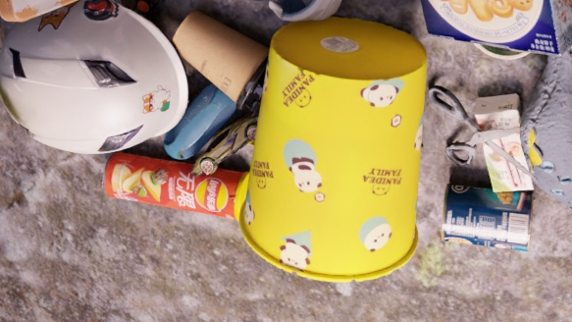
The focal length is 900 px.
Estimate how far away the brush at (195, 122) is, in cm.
123.3
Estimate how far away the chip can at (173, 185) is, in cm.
131.3
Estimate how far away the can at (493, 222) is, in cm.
116.2
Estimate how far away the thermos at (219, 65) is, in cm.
117.3
